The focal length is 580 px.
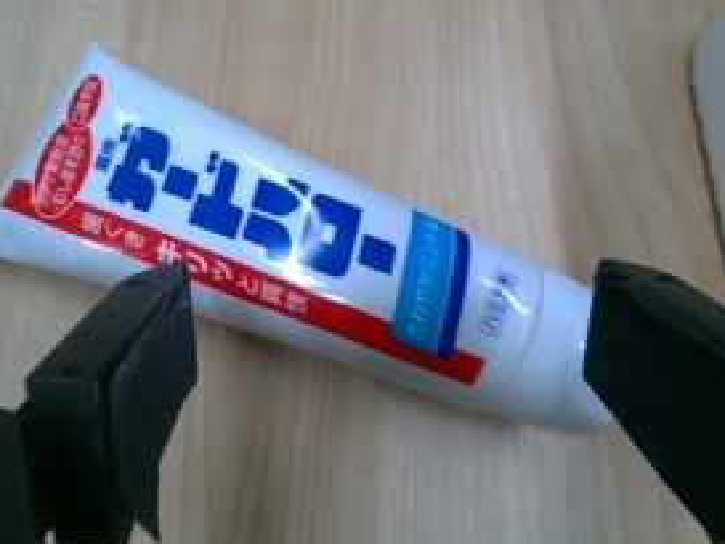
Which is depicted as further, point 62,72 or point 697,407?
point 62,72

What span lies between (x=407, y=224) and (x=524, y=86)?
8.6cm

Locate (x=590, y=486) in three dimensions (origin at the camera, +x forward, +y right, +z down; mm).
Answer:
(163, 63, 59)

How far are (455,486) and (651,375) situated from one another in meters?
0.084

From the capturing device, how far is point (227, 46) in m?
0.167

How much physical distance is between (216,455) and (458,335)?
6.7 centimetres

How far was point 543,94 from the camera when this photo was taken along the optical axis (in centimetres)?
18.8

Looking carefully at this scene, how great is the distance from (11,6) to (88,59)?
1.68 inches

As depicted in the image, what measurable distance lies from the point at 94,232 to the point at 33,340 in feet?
0.114

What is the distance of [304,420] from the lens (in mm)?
149

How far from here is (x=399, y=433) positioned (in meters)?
0.154

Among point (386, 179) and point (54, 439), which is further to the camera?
point (386, 179)

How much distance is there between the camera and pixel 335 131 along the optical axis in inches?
6.64

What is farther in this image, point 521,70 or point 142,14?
point 521,70

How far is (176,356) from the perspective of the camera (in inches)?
3.37

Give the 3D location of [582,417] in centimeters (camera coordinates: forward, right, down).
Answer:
(13.9, 5.2, 3.4)

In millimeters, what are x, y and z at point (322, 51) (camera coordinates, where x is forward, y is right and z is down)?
(174, -12, -67)

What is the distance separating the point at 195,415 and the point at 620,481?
0.386 feet

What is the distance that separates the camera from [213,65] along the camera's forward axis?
0.165 meters

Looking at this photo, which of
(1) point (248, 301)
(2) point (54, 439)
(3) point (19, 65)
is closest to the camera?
(2) point (54, 439)

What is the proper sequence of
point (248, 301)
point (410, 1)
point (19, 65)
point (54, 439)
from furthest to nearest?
point (410, 1) → point (19, 65) → point (248, 301) → point (54, 439)

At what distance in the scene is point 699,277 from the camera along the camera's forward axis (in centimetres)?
18.5

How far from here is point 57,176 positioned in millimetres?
128
